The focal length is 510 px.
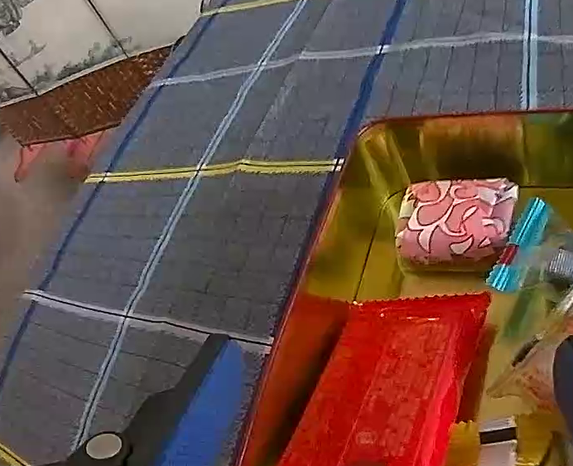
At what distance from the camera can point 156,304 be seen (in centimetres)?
28.3

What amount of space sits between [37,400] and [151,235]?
13.1cm

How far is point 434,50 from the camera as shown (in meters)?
0.31

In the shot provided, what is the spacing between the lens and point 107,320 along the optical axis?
0.968 ft

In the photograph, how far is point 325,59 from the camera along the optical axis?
356 millimetres

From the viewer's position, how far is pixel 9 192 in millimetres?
2073

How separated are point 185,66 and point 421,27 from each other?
0.22 metres

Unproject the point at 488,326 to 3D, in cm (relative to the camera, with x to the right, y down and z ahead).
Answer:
(7.4, 3.6, 17.8)

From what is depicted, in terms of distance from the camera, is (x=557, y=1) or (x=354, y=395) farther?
(x=557, y=1)

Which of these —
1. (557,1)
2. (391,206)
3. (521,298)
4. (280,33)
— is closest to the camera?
(521,298)

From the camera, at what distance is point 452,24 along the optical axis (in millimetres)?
321

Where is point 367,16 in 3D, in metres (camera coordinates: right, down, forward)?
(0.058, -0.170, 0.372)

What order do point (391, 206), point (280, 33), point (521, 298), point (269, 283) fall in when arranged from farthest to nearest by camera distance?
point (280, 33), point (269, 283), point (391, 206), point (521, 298)

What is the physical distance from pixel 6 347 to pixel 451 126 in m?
0.33

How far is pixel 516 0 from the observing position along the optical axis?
310mm

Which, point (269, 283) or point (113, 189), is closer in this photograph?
point (269, 283)

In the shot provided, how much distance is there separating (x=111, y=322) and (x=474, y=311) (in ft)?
0.69

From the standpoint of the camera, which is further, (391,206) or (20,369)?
(20,369)

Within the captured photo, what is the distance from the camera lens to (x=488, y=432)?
150 millimetres

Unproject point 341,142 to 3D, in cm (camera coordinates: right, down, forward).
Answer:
(3.2, -5.3, 29.5)

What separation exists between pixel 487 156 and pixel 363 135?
0.06 meters

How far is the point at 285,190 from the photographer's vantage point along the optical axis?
29.1 centimetres

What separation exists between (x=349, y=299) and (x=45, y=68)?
66.90 inches
